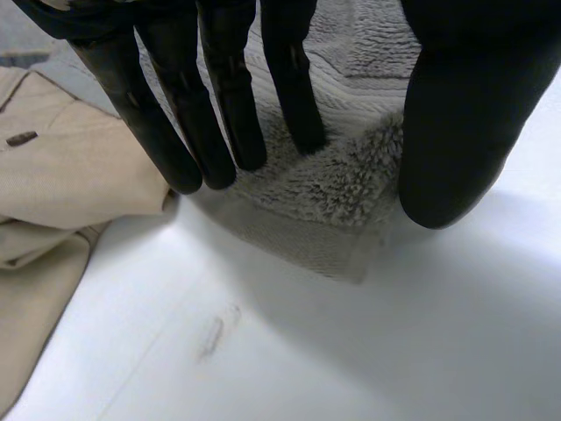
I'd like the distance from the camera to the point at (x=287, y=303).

14.2 centimetres.

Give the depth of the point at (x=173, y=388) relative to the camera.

14.6 centimetres.

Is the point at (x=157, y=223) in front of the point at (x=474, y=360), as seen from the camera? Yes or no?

No.

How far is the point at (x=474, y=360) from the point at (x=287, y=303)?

6.8 centimetres.

